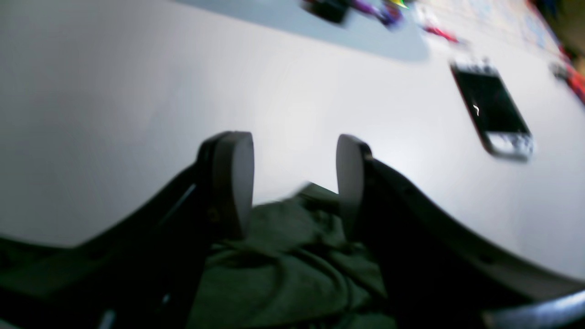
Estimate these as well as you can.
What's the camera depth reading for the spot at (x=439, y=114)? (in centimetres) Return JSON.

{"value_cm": 44.5}

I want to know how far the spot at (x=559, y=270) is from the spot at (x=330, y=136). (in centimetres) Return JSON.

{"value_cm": 38.7}

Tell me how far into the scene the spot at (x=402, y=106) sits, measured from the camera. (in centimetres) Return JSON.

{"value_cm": 42.6}

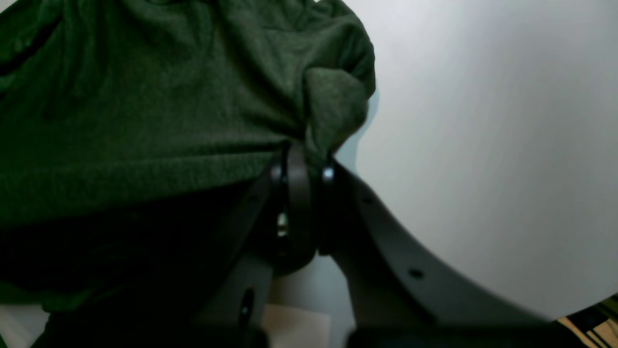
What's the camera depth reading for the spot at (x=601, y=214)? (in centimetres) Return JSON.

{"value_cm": 17.8}

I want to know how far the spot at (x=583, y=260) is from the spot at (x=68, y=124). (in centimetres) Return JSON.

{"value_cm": 34.5}

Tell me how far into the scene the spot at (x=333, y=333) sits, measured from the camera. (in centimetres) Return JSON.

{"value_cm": 20.3}

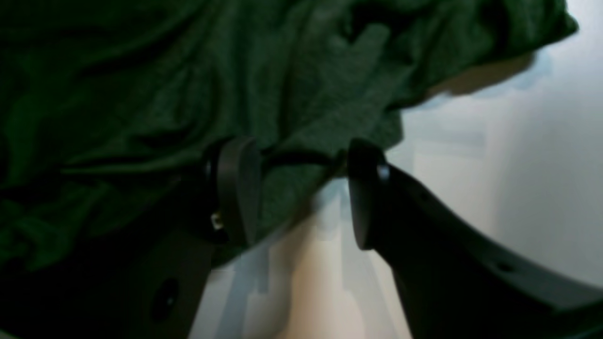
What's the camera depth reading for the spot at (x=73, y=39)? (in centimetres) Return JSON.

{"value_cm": 15.5}

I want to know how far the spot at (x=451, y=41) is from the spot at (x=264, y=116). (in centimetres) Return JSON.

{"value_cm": 10.1}

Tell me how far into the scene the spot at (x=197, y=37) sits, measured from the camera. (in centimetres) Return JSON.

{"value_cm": 14.2}

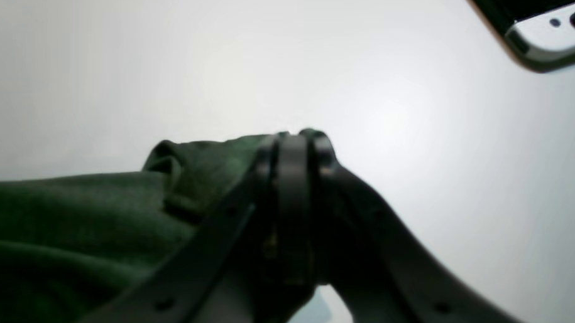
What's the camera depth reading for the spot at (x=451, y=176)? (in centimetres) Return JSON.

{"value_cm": 20.9}

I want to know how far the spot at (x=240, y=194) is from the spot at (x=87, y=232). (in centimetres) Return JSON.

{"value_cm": 11.2}

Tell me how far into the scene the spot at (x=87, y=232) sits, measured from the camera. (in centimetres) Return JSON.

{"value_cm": 16.4}

